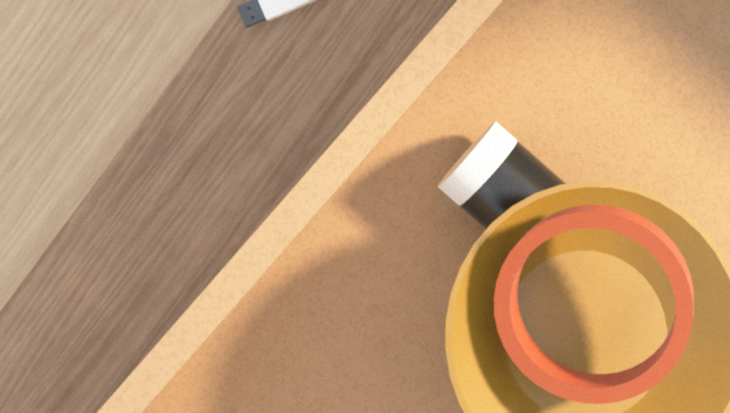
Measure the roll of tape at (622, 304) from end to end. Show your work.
Physical size: about 9.1 cm
Endpoints: (494, 304), (693, 304)
Size in pixels = 693 - 494 = 199 px
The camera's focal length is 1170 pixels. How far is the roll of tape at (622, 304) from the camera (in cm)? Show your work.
Depth = focal length * physical size / size in pixels = 1170 * 9.1 / 199 = 53.5 cm
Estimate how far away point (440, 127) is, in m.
0.637
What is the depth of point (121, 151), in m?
0.641
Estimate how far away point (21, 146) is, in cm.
154.8
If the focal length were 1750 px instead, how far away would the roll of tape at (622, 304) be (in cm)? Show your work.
Depth = focal length * physical size / size in pixels = 1750 * 9.1 / 199 = 80.0 cm
